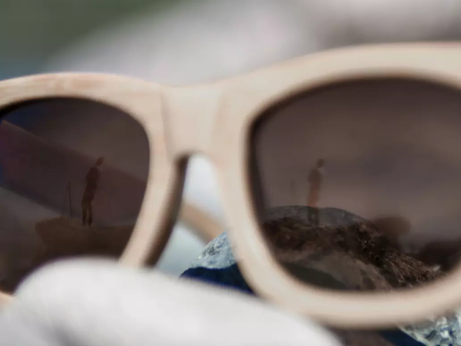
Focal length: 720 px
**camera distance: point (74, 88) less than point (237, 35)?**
yes

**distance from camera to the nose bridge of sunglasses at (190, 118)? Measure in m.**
~0.156 metres

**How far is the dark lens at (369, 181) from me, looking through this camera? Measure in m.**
~0.155 metres

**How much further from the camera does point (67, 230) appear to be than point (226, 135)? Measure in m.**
~0.031 metres

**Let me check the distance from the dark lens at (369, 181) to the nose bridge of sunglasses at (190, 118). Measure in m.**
~0.041 metres

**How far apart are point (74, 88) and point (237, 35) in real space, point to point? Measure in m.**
~0.055 metres

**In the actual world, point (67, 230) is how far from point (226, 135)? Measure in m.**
~0.058 metres

